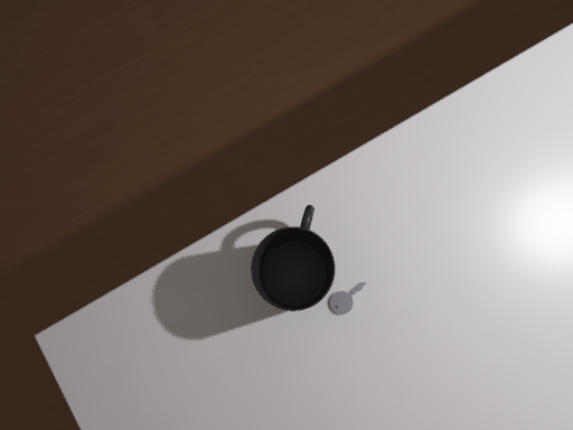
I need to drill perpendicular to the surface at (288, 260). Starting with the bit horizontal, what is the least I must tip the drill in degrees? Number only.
90
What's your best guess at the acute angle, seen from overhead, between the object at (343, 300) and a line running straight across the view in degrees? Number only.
58
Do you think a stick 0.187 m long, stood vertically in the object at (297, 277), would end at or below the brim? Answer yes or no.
No
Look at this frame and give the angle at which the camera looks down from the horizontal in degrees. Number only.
81
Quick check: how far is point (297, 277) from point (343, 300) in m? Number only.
0.061
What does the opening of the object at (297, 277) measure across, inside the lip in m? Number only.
0.082
